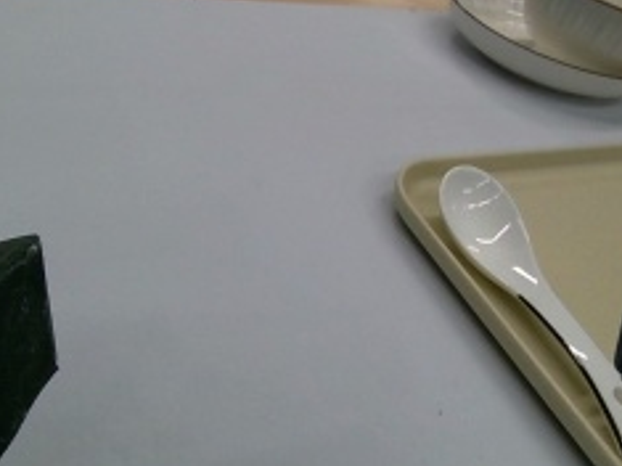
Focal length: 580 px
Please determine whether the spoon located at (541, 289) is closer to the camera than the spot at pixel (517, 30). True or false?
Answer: True
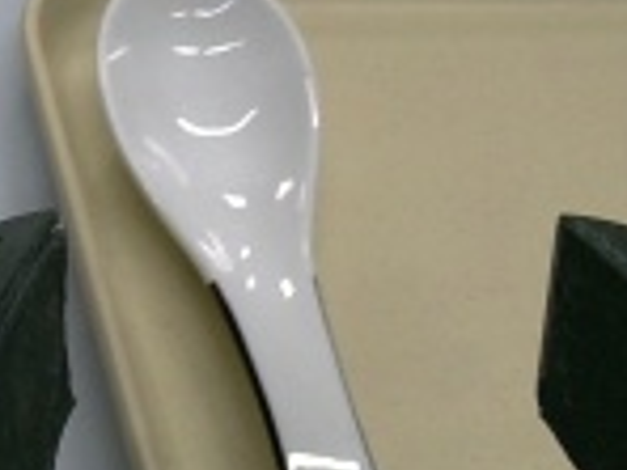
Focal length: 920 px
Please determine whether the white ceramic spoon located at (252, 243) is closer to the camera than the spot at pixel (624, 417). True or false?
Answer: False
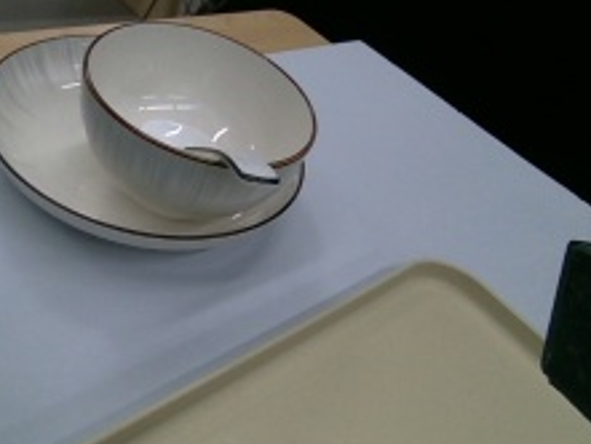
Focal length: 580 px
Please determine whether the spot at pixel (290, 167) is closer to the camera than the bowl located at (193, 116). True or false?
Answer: True
